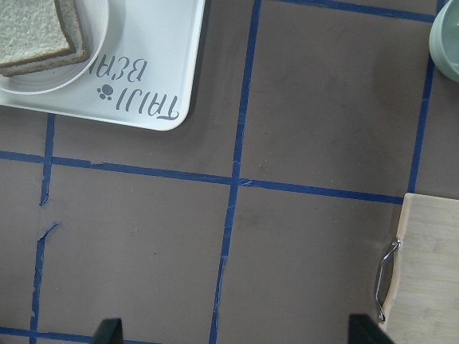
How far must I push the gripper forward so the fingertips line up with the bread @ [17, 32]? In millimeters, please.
Still 284 mm.
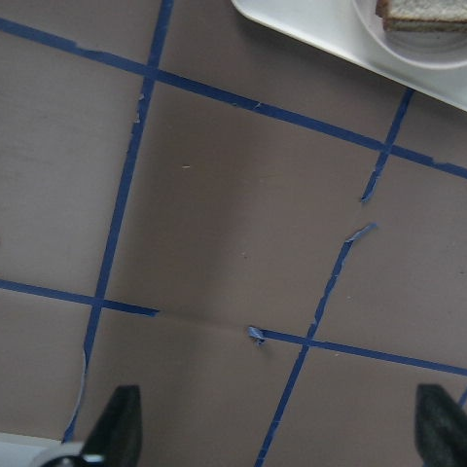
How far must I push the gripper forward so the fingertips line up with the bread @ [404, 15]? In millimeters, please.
Still 243 mm.
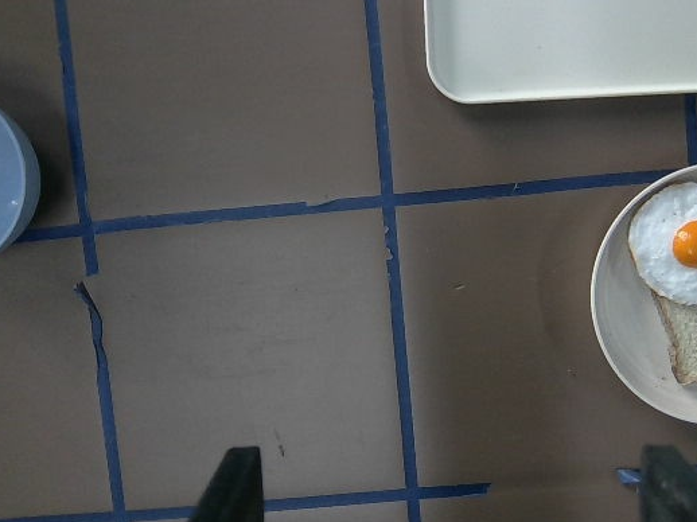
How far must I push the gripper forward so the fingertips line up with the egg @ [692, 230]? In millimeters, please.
Still 300 mm.
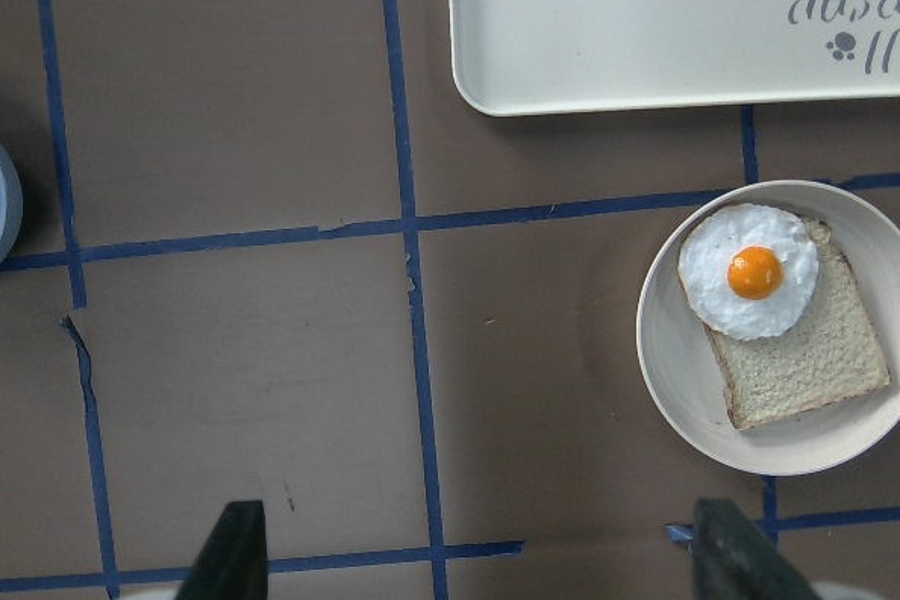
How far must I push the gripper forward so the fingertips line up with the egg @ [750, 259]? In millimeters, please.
Still 303 mm.
